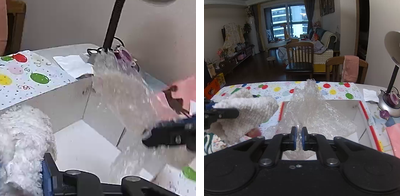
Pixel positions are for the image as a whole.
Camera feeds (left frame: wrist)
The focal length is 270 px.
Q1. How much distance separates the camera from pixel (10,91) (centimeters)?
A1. 59.2 centimeters

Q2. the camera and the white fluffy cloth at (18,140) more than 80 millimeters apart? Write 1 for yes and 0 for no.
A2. 1

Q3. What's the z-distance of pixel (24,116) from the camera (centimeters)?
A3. 15.7 centimeters

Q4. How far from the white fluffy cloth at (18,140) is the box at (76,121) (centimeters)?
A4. 43.1 centimeters

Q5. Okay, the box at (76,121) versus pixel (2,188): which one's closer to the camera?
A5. pixel (2,188)

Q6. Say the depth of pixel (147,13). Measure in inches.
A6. 34.1 inches

